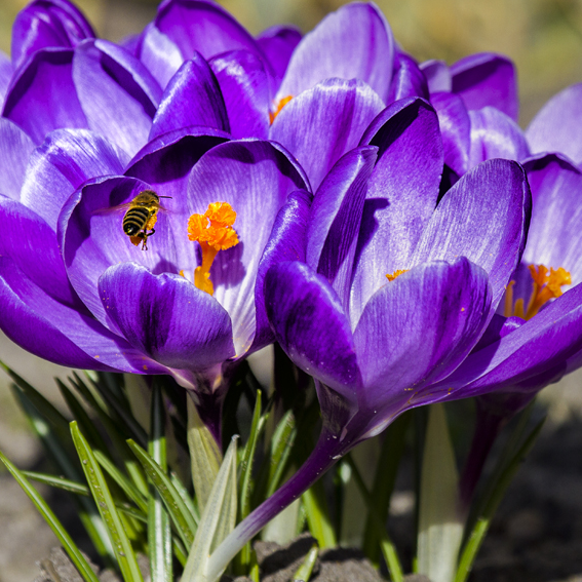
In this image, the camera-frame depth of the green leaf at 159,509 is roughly 0.27 meters.
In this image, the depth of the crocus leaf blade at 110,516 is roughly 0.26 meters.
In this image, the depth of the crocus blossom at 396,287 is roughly 0.22 meters.
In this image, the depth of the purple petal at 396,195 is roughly 0.24 meters.
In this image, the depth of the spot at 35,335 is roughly 0.23 meters.
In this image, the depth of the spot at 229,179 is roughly 0.24 meters.
